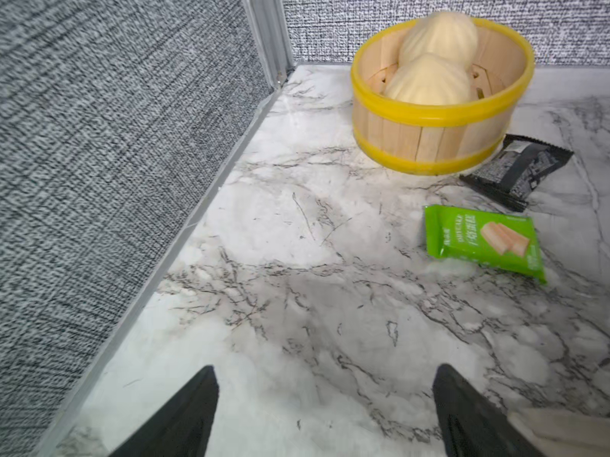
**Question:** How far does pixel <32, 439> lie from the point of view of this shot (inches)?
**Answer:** About 8.9 inches

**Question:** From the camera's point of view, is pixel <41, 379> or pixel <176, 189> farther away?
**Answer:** Pixel <176, 189>

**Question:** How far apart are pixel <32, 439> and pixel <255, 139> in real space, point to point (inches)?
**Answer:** About 13.0 inches

